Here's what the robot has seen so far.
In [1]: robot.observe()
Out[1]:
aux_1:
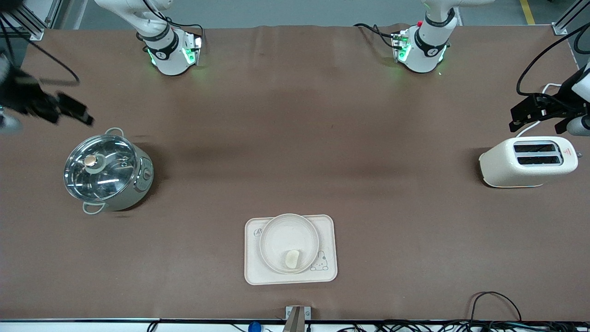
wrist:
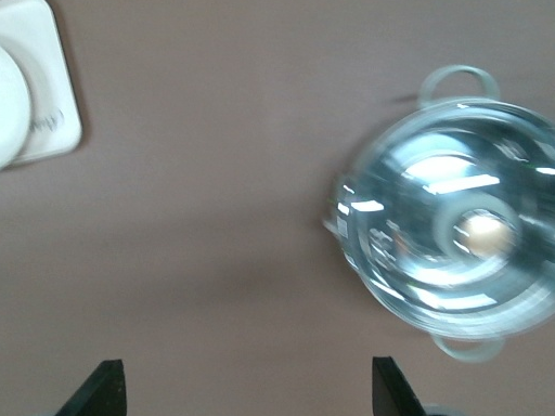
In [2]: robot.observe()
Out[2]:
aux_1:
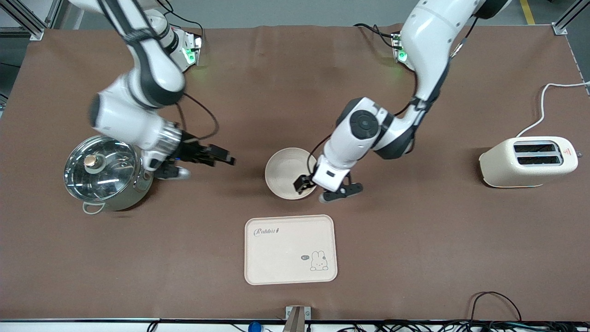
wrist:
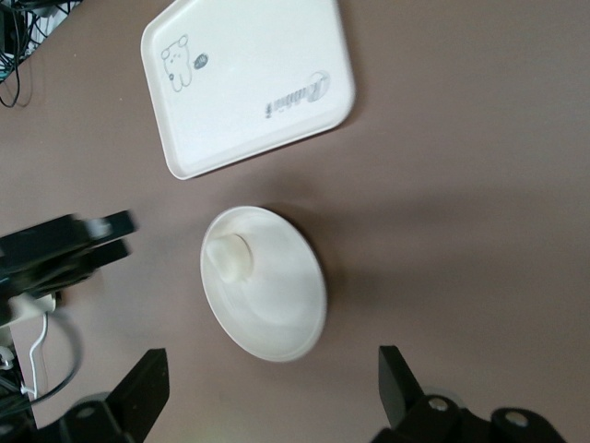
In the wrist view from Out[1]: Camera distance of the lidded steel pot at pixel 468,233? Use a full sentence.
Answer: Measured from the camera, the lidded steel pot at pixel 468,233 is 0.376 m away.
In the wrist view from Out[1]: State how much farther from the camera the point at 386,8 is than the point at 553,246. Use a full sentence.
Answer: From the camera, the point at 386,8 is more distant than the point at 553,246 by 0.080 m.
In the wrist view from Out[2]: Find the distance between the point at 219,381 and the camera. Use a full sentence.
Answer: From where the picture was taken, the point at 219,381 is about 0.546 m away.
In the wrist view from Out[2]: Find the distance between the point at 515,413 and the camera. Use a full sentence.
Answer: The camera is separated from the point at 515,413 by 0.096 m.
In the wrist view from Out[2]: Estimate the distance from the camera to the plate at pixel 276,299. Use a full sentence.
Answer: The plate at pixel 276,299 sits 0.432 m from the camera.
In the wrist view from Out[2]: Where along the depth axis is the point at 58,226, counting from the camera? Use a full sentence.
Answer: The photo places the point at 58,226 at a depth of 0.324 m.
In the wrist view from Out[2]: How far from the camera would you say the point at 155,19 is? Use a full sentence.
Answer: From the lens, the point at 155,19 is about 0.470 m away.
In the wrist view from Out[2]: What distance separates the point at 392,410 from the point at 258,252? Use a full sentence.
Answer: The point at 258,252 lies at a distance from the point at 392,410 of about 0.323 m.
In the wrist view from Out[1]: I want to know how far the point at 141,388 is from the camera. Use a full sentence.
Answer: By my estimate, the point at 141,388 is 0.654 m from the camera.
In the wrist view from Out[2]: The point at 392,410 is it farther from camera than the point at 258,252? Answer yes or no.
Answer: No.
